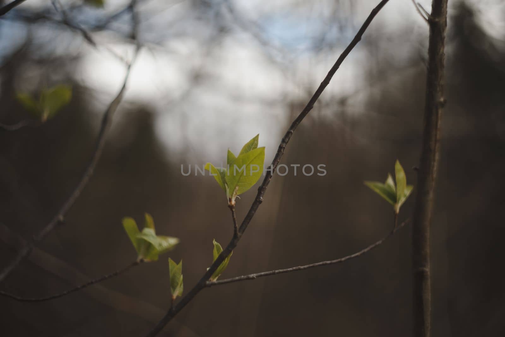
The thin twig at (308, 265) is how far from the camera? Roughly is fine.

Around 21 centimetres.

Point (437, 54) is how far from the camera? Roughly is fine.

Around 23 centimetres.

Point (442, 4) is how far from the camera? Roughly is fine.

Around 23 centimetres.

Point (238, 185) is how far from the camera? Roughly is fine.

Around 21 centimetres.

